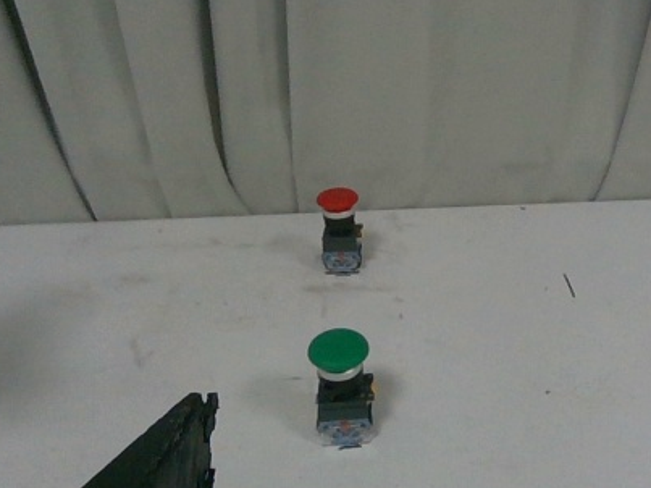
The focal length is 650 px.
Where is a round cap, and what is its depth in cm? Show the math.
Position in the image: (336, 349)
Edges: (309, 350), (367, 350)
Apparent span = 367 - 309 = 58 px
True span ~ 3.6 cm
Distance from the camera = focal length * true span / apparent span = 650 * 3.6 / 58 = 40.3 cm
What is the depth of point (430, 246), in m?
0.649
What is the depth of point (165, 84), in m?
0.608
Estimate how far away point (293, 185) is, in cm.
69.1
